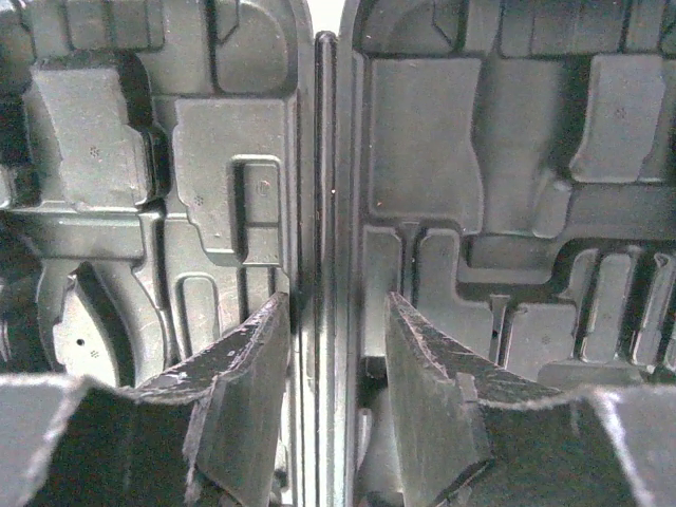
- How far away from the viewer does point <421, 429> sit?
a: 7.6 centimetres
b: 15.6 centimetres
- a: 7.6 centimetres
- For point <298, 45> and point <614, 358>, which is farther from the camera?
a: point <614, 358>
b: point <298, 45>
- a: point <614, 358>
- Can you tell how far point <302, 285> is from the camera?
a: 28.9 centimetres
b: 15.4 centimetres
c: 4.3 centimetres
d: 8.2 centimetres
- b: 15.4 centimetres
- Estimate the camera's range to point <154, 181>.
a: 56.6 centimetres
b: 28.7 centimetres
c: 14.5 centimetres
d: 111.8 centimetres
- c: 14.5 centimetres
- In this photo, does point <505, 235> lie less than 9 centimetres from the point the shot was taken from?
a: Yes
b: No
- b: No
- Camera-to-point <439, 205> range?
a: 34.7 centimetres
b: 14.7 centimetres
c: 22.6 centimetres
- b: 14.7 centimetres
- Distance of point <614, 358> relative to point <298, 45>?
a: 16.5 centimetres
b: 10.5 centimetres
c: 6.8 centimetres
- a: 16.5 centimetres
